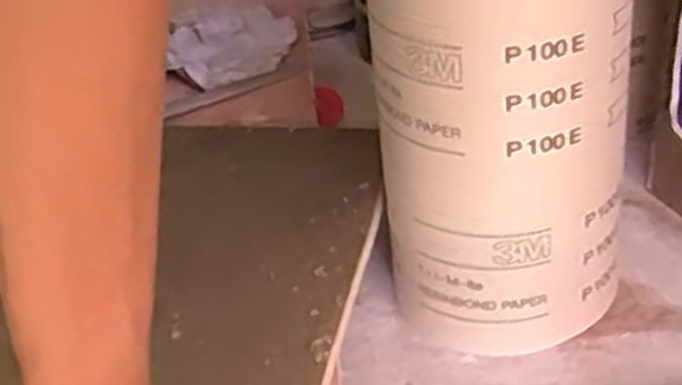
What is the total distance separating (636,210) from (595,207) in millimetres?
188

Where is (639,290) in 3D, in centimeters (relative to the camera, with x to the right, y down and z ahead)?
(21.8, 7.1, 65.7)

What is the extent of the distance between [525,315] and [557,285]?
0.03 metres

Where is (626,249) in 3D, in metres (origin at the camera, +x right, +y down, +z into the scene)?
(0.223, 0.044, 0.703)

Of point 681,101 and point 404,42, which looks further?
point 681,101

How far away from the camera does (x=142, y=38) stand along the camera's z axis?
31.6cm

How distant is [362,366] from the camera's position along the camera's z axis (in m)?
0.62

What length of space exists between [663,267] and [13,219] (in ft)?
1.65

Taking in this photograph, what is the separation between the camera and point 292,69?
873 millimetres

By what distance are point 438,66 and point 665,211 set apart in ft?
1.06

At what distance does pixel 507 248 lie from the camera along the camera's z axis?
56.6cm

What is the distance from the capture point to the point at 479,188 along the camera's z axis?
539 millimetres

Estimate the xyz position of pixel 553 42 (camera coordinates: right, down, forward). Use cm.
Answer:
(11.8, -8.3, 49.4)

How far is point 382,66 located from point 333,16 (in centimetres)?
56.6

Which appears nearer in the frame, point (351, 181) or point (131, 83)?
point (131, 83)

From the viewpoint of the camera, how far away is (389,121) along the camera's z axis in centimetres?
56.6

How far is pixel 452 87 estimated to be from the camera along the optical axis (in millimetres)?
511

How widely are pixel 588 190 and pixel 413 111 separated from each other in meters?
0.13

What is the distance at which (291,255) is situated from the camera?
1.941 feet

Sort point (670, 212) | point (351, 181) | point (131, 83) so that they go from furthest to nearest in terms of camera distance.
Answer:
point (670, 212) > point (351, 181) > point (131, 83)

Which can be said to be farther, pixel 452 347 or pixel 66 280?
pixel 452 347

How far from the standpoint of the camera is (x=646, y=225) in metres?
0.73

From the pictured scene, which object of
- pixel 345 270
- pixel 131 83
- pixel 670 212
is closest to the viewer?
pixel 131 83
